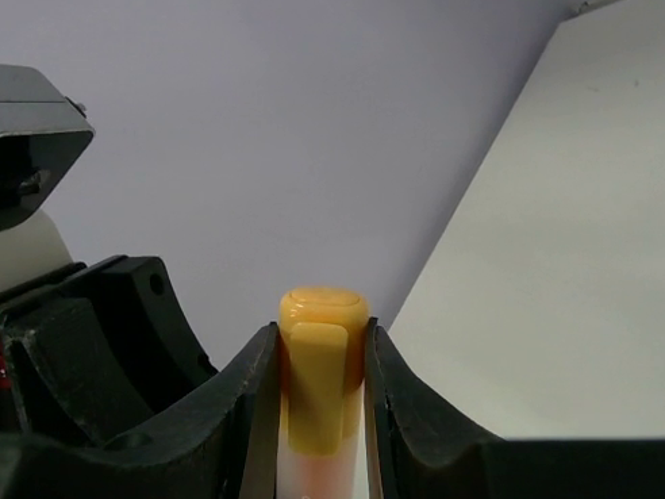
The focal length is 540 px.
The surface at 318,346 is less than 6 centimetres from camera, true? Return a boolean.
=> false
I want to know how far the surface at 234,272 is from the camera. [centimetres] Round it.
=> It's about 60 centimetres away.
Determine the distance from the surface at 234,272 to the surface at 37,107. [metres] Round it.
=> It comes to 0.46 metres.
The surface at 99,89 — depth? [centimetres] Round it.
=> The depth is 54 centimetres.
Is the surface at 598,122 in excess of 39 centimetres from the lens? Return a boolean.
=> true
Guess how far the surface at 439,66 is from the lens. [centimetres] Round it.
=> It's 67 centimetres away.
